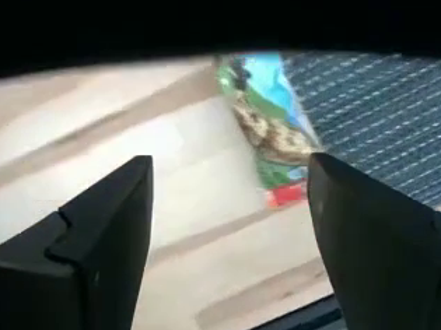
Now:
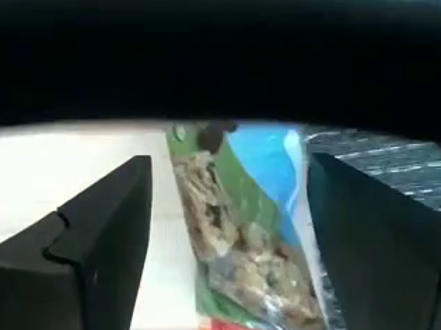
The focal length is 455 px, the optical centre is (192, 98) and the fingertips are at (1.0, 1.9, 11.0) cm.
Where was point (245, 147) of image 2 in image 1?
[259, 85]
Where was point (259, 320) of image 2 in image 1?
[296, 167]
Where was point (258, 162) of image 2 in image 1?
[269, 93]
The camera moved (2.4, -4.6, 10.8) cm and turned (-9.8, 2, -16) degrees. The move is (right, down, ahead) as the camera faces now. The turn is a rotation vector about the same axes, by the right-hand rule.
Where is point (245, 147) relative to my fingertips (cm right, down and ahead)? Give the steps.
Same point in image 1: (259, 85)
Lens distortion: small
Without the rotation = (259, 85) rotated by (9.8, -2, 16) degrees = (256, 24)
Disparity in y = 24 - 147 = -123 px
Pixels from centre = 24 - 98 = -74 px
Depth = (focal length * move down - pixels from centre * move ahead) / disparity = (455 * (-4.6) - (-74) * 10.8) / (-123) = (-2093 - (-799.2)) / (-123) = -1293.8 / (-123) = 10.5 cm
Right of the camera = (x - centre x) * depth / focal length = (245 - 192) * 10.5 / 455 = 1.2 cm
Down from the camera = (y - centre y) * depth / focal length = (147 - 98) * 10.5 / 455 = 1.1 cm
Offset = (right, down, depth) - fingertips = (1.2, 1.1, 10.5) - (1.0, 1.9, 11.0) = (0.2, -0.8, -0.5) cm
Between the fingers? yes
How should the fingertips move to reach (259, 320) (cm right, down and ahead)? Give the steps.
Same point in image 1: (296, 167)
Lens distortion: small
Without the rotation = (296, 167) rotated by (9.8, -2, 16) degrees = (266, 113)
Disparity in y = 113 - 320 = -207 px
Pixels from centre = 113 - 98 = 15 px
Depth = (focal length * move down - pixels from centre * move ahead) / disparity = (455 * (-4.6) - 15 * 10.8) / (-207) = (-2093 - 162) / (-207) = -2255 / (-207) = 10.9 cm
Right of the camera = (x - centre x) * depth / focal length = (259 - 192) * 10.9 / 455 = 1.6 cm
Down from the camera = (y - centre y) * depth / focal length = (320 - 98) * 10.9 / 455 = 5.3 cm
Offset = (right, down, depth) - fingertips = (1.6, 5.3, 10.9) - (1.0, 1.9, 11.0) = (0.6, 3.4, -0.1) cm
Between the fingers? no
